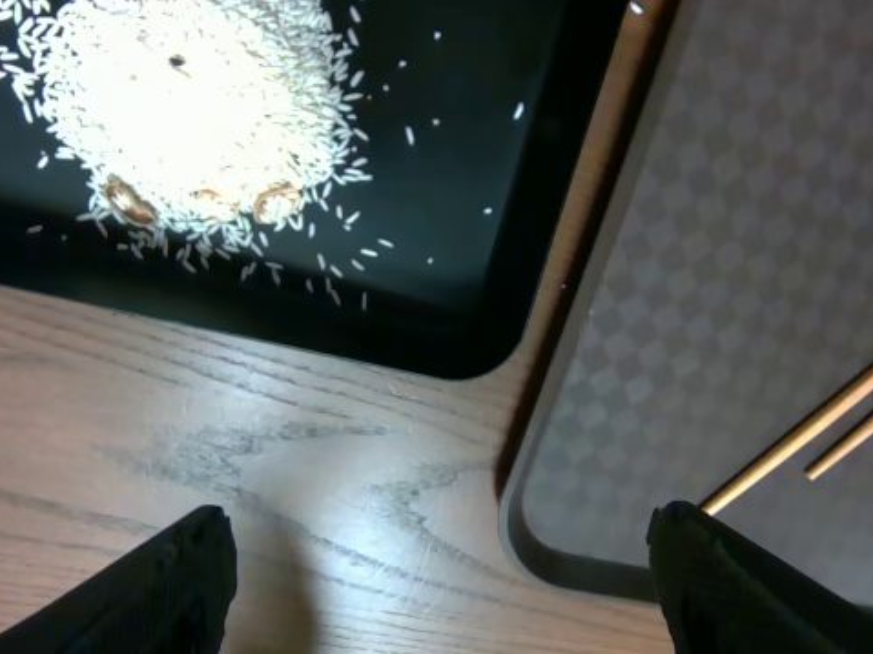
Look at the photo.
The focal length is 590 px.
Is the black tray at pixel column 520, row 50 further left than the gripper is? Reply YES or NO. NO.
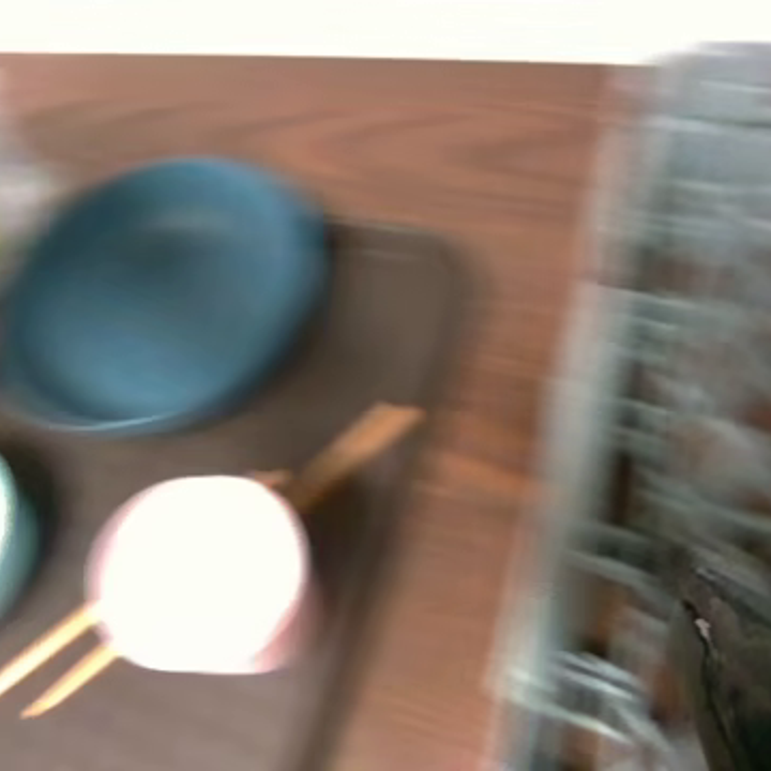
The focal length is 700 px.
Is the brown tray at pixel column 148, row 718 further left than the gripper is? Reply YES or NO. YES.
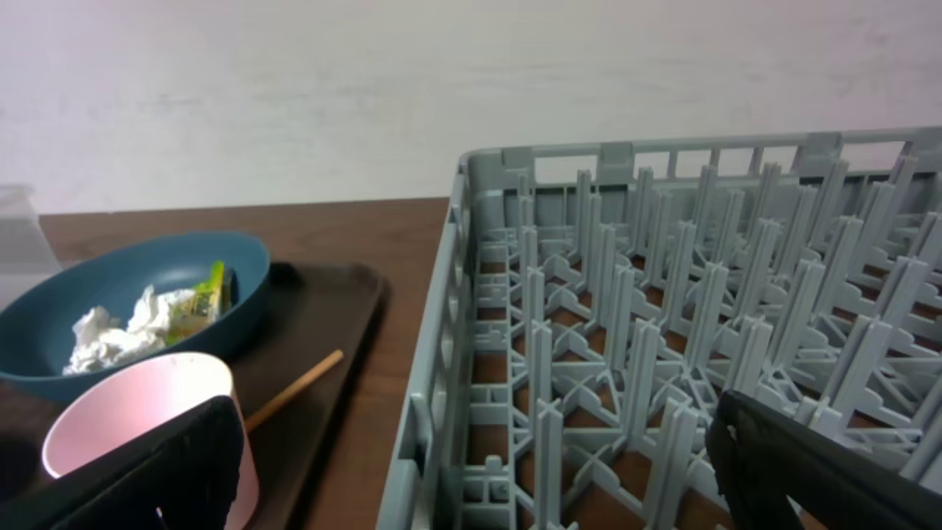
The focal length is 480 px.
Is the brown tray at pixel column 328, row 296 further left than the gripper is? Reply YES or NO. YES.
